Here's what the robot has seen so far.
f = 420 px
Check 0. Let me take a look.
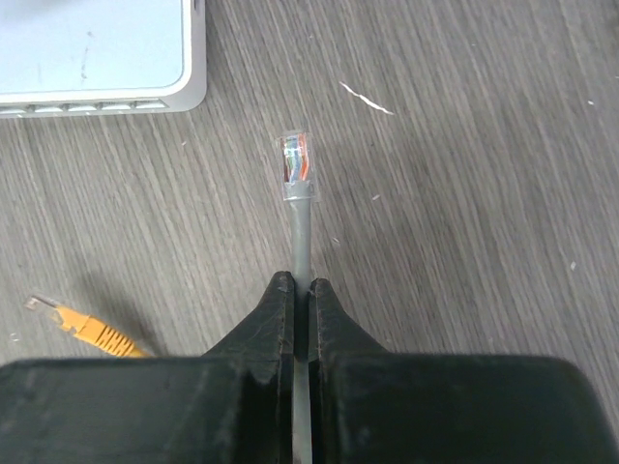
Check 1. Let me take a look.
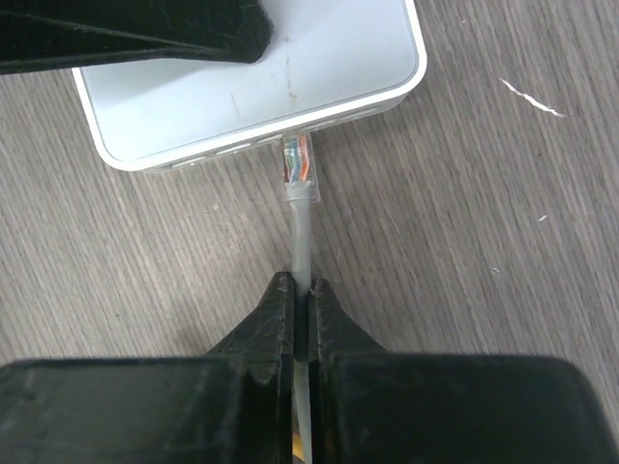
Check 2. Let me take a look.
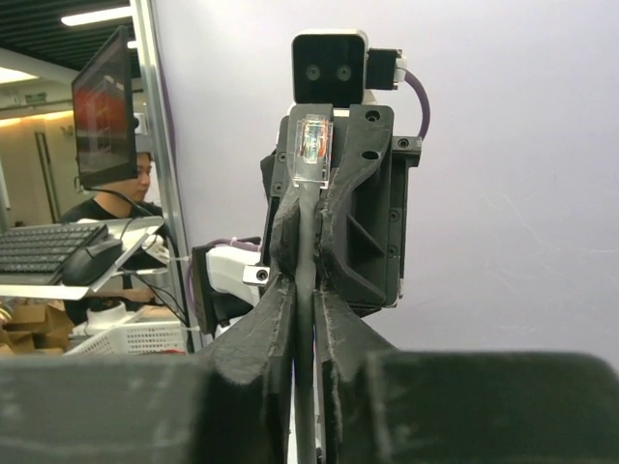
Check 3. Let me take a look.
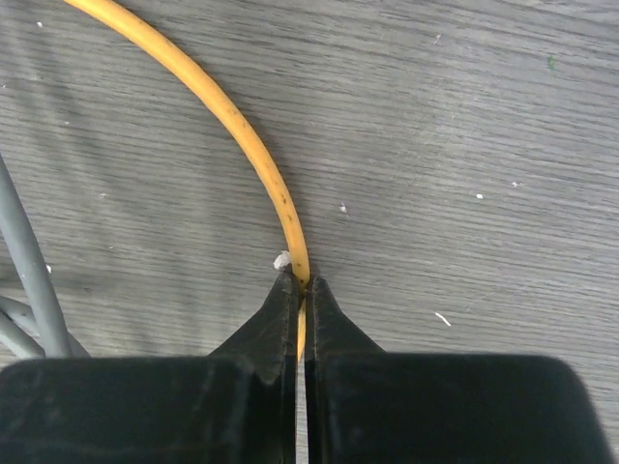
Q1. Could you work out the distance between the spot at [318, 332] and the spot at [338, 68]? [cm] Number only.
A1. 7.4

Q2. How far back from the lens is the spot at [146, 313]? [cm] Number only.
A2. 15.5

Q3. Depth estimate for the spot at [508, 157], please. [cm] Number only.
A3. 13.1

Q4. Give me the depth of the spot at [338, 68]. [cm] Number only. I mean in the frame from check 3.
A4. 11.8

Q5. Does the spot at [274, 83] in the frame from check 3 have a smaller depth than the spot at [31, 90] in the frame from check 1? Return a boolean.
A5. True

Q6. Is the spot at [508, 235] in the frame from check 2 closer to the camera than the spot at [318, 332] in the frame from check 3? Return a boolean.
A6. False

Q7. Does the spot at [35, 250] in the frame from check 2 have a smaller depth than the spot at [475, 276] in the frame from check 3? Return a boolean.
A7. False

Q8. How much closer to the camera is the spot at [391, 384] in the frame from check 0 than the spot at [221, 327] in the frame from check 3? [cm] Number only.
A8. 12.6

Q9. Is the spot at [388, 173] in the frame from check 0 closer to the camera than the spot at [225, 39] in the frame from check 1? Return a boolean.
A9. False

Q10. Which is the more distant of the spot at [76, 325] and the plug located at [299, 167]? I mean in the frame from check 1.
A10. spot at [76, 325]

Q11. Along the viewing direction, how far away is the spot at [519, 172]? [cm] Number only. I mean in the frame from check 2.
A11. 65.4

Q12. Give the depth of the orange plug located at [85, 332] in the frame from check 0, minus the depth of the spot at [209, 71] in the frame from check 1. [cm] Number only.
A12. 3.9

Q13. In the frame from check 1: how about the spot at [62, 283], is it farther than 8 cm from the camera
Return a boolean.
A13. True

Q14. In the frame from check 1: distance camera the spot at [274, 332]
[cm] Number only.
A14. 9.1

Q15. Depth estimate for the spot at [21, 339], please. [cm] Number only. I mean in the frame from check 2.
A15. 311.9

